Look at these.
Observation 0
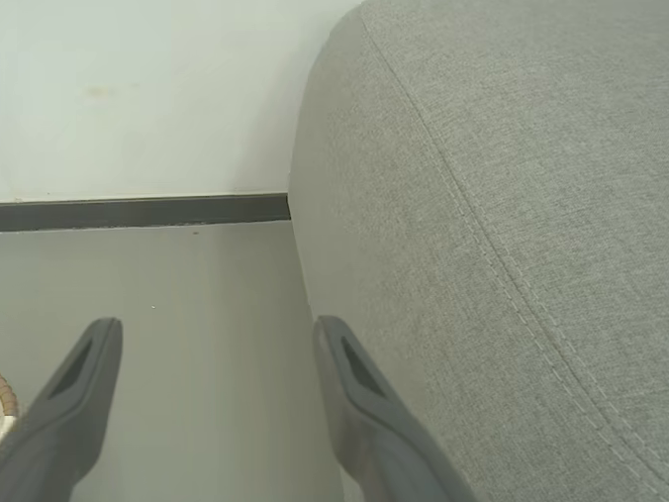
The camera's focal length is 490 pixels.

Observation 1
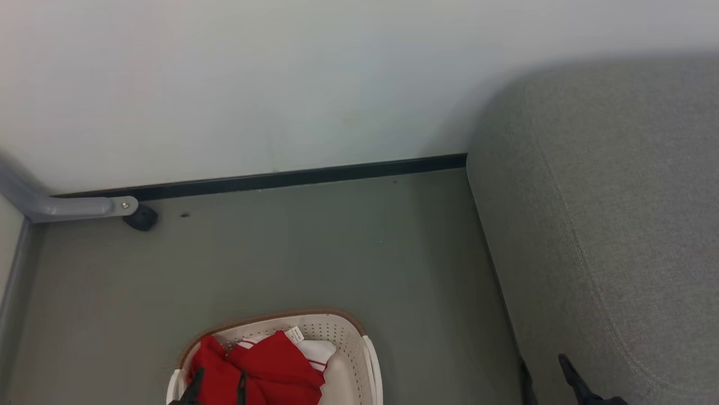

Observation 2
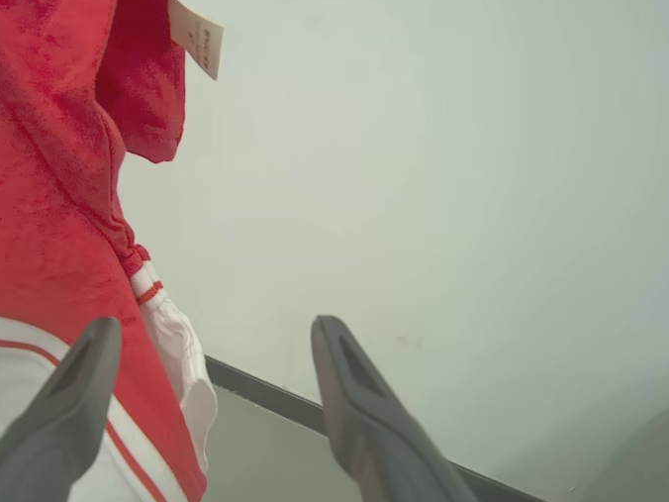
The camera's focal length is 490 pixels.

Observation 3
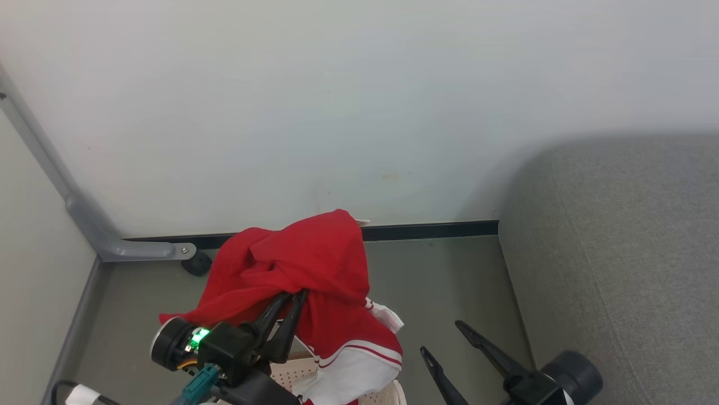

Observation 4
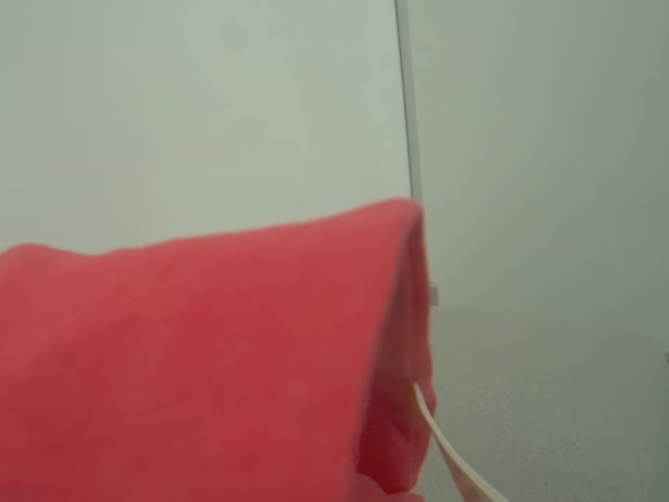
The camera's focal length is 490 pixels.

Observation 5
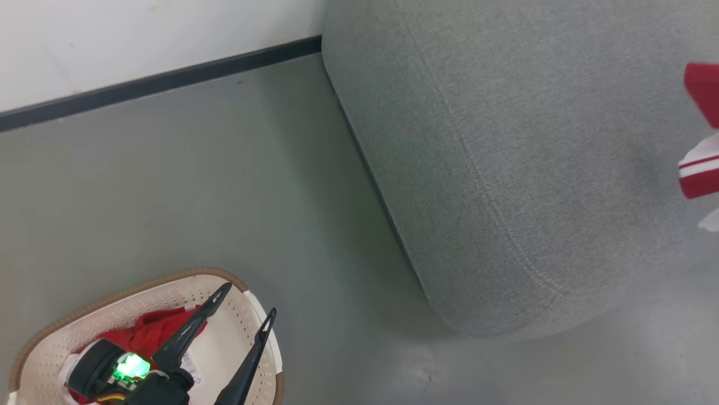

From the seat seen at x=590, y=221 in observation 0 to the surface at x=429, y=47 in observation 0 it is nineteen centimetres.
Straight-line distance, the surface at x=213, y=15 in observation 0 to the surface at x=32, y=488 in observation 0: fifty-six centimetres.
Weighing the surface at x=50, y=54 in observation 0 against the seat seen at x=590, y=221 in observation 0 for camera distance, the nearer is the seat seen at x=590, y=221 in observation 0.
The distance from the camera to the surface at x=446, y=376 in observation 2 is sixty-three centimetres.
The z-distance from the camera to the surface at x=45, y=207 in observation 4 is fifty centimetres.
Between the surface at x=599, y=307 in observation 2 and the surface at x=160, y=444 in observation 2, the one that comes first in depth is the surface at x=160, y=444 in observation 2.
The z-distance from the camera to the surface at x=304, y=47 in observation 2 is fifty-eight centimetres.
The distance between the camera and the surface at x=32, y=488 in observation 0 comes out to six centimetres.
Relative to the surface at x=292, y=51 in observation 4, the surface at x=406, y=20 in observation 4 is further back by twenty-eight centimetres.
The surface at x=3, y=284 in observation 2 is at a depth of fifteen centimetres.
